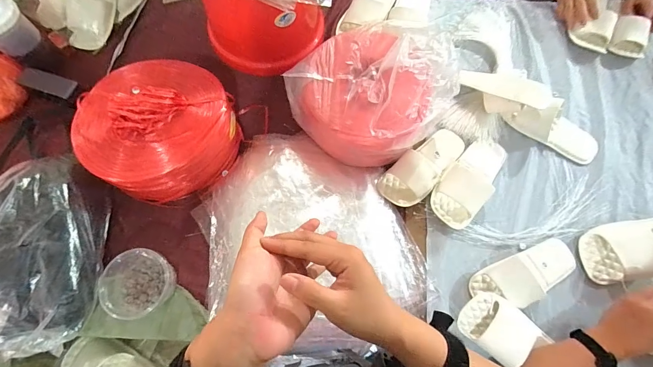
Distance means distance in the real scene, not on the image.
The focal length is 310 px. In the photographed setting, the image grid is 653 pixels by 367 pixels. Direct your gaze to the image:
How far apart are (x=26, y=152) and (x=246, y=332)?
753 millimetres

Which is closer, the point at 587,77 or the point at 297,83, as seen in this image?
the point at 297,83

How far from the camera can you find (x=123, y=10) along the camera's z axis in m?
0.772

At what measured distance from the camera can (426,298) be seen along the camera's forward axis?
61.7cm

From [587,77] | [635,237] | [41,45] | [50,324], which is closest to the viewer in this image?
[50,324]

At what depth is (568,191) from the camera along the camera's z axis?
67.9cm

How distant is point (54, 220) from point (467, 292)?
76.1 cm

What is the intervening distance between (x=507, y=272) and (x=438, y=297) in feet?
0.477

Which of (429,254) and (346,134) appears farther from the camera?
(429,254)

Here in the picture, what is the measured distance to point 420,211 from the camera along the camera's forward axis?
675 mm

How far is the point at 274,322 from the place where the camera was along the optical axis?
0.245m

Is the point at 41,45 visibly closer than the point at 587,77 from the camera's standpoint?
Yes

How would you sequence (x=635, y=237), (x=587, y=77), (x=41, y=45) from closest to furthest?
(x=635, y=237) → (x=41, y=45) → (x=587, y=77)

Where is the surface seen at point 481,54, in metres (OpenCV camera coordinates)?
(0.387, -0.322, 0.780)

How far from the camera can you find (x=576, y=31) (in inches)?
31.01

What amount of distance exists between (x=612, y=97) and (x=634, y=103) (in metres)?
0.052

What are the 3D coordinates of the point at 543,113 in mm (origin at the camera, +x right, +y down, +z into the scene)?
(473, -153, 683)

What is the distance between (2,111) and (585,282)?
1263 mm

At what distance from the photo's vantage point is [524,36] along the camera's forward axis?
80.8cm

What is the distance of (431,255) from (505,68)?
0.484m

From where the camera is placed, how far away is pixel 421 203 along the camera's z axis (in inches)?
26.69

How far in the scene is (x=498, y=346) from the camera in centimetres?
56.1

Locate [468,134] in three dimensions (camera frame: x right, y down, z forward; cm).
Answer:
(32.2, -11.2, 71.1)
